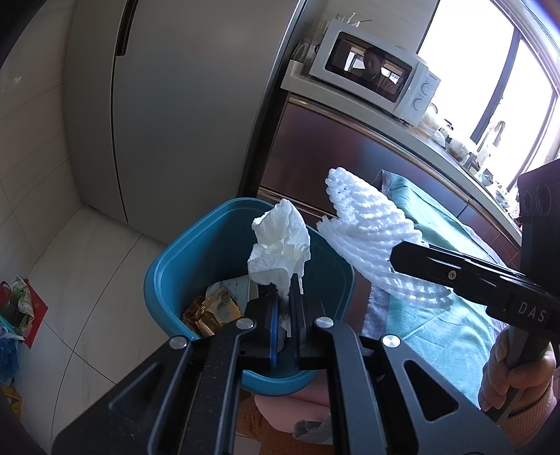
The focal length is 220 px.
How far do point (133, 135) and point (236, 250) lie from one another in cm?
57.7

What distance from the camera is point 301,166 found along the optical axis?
0.644 m

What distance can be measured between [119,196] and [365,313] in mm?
990

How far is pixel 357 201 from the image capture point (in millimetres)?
113

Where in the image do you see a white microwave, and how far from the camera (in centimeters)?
(378, 73), 55.2 centimeters

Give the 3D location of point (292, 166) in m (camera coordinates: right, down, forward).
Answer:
(0.030, -0.185, 0.648)

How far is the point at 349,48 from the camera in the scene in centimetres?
51.8

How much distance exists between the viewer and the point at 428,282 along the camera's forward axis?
11.0 centimetres

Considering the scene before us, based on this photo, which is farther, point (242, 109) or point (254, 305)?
point (242, 109)

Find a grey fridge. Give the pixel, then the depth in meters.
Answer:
(174, 104), 0.462 meters

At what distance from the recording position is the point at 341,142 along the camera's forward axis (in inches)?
22.28

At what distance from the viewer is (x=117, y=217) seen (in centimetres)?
84.1

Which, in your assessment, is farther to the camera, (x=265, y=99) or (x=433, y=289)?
(x=265, y=99)

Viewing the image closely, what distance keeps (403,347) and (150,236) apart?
3.462ft

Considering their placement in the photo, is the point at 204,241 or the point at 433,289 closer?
the point at 433,289

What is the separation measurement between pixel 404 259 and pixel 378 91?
0.741m

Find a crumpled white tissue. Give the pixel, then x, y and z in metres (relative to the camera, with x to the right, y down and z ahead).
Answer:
(280, 245), at (-0.001, 0.011, 0.130)

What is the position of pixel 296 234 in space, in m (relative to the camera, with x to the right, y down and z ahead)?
(0.009, 0.005, 0.135)

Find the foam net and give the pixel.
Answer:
(370, 238)

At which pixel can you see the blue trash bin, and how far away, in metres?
[182,259], 0.227 metres

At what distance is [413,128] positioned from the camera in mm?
729

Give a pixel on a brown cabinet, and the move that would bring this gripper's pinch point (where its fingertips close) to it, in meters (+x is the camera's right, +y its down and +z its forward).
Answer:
(333, 154), offset (0.148, -0.246, 0.465)

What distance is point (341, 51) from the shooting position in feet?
1.753
